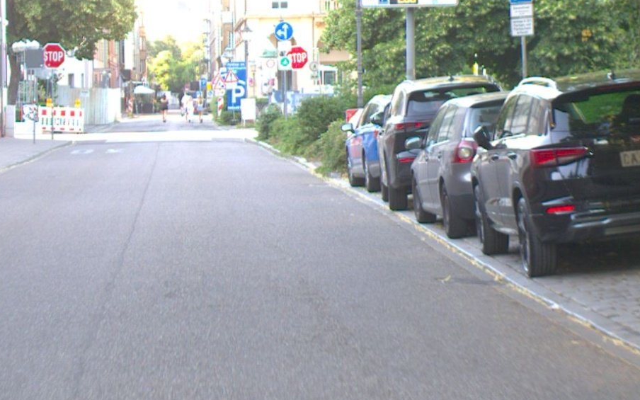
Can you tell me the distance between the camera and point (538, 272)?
20.6 metres

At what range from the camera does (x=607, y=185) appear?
64.2ft

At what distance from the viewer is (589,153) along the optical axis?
19624 mm

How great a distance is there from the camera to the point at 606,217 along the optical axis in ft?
64.1

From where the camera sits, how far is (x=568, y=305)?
1797 centimetres

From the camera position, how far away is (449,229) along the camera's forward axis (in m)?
26.8

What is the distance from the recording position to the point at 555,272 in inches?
797

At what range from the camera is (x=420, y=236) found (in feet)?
84.2

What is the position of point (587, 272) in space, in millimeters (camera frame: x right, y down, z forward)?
(2212, 598, 20115)

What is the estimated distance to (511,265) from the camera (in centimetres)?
2154

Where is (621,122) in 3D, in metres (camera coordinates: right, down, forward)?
(2.44, -0.63, 19.69)

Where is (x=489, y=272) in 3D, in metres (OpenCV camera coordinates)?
(1.46, 0.62, 20.90)
